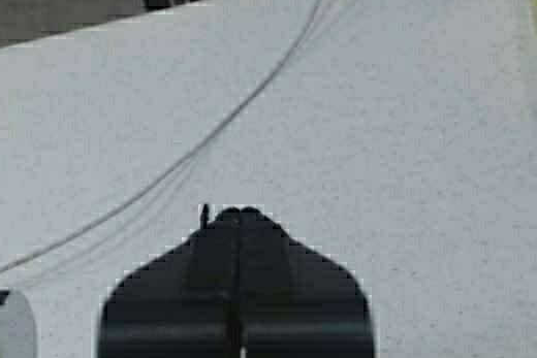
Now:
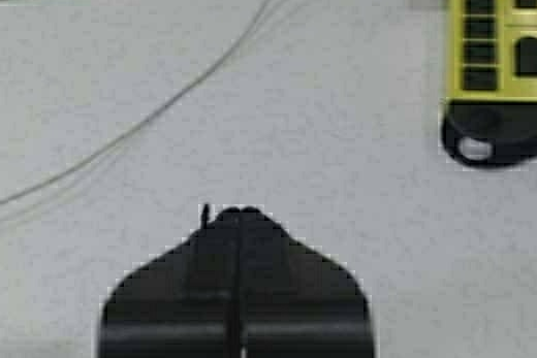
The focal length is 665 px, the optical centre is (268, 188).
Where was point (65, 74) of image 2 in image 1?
[118, 101]
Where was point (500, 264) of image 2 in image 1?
out of view
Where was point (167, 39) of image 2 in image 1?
[222, 50]
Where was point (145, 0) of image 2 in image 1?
[193, 16]
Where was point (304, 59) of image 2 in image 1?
[374, 50]
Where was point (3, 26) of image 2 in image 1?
[51, 61]
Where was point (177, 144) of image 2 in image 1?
[246, 159]
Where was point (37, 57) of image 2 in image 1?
[88, 87]
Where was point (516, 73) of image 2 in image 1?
out of view
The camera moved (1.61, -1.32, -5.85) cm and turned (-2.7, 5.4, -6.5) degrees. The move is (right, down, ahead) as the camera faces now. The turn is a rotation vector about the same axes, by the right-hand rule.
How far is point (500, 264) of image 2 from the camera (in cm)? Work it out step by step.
Match in image 1: out of view, so can't triangulate
Depth by eye ≈ 44.5 cm
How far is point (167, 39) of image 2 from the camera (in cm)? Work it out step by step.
Match in image 1: (222, 50)
Lens distortion: small
Corrected for the turn = (222, 50) rotated by (2.7, -5.4, 6.5) degrees = (176, 7)
Shift in y = 7 - 39 = -32 px
Pixels from centre = 7 - 188 = -181 px
Depth = (focal length · move down - pixels from centre · move ahead) / shift = (665 · (-1.32) - (-181) · (-5.85)) / (-32) = (-877.8 - 1058.85) / (-32) = -1936.65 / (-32) = 60.5 cm
